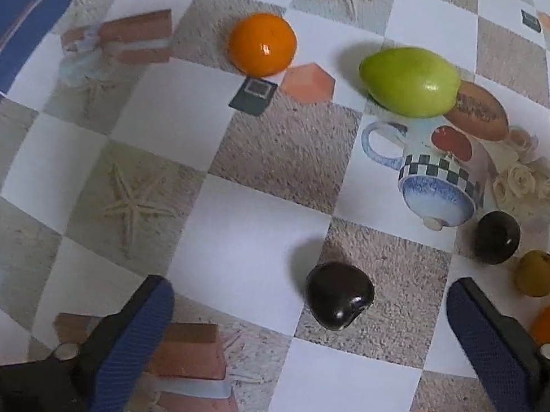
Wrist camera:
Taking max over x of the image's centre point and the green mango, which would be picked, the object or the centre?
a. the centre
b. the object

b

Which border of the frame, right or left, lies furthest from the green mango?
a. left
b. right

a

